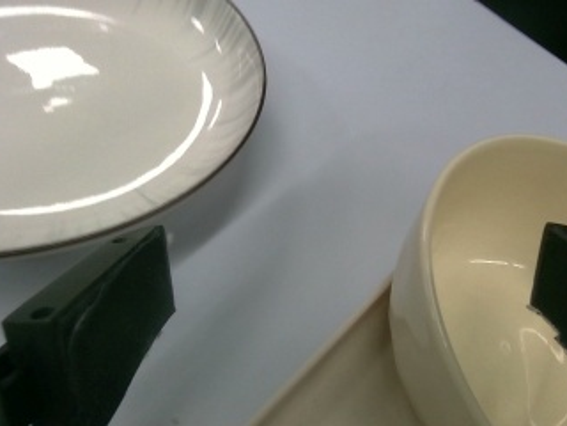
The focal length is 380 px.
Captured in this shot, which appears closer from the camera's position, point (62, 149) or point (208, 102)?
point (62, 149)

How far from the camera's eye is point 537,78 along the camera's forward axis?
278 millimetres

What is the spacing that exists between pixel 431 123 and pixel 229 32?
125mm

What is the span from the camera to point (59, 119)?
0.554ft

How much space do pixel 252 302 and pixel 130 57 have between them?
13.5 cm

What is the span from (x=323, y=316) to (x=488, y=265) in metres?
0.087

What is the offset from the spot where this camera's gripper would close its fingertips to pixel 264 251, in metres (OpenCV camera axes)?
(-0.026, 0.009, 0.049)

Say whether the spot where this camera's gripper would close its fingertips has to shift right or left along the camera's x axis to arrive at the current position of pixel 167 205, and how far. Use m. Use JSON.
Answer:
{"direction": "left", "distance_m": 0.058}

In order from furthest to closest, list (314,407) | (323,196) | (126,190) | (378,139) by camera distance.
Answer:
1. (378,139)
2. (323,196)
3. (126,190)
4. (314,407)

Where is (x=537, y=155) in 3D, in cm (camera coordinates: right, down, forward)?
(9.2, -2.1, 13.1)

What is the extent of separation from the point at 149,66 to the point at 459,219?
0.530 feet

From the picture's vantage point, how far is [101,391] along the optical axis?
0.215 ft

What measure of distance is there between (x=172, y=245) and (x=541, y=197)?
0.146 m

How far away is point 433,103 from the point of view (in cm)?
23.4

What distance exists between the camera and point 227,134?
0.163 metres

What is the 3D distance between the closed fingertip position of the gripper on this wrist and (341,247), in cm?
5.8

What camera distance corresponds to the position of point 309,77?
0.222 metres

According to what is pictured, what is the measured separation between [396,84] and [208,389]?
200 mm

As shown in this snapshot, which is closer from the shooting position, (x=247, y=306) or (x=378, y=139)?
(x=247, y=306)

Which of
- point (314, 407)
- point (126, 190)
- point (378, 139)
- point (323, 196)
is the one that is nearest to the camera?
point (314, 407)

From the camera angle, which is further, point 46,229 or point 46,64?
point 46,64

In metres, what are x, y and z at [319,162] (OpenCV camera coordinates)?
(0.019, -0.025, 0.191)

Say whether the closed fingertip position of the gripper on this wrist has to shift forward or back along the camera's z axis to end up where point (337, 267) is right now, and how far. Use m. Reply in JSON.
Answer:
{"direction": "forward", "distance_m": 0.051}

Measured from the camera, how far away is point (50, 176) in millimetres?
154

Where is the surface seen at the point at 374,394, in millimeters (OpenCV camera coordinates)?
(33, 65, 135)

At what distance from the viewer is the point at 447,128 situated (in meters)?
0.224

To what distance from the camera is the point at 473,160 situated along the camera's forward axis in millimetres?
121
